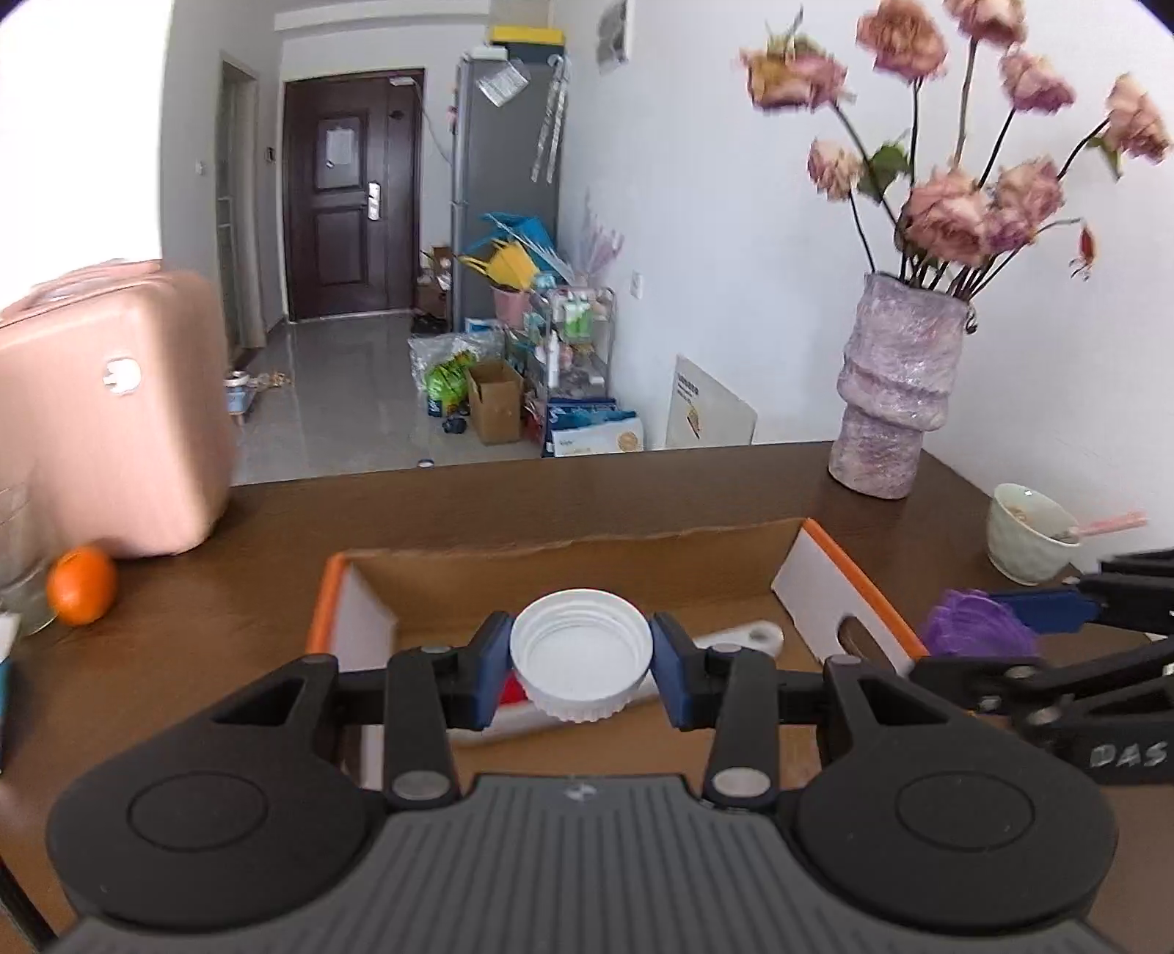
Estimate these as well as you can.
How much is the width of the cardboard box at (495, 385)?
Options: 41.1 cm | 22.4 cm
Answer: 22.4 cm
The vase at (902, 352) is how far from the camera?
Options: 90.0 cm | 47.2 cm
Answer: 47.2 cm
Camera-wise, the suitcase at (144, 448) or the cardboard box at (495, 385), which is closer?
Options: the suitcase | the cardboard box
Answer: the suitcase
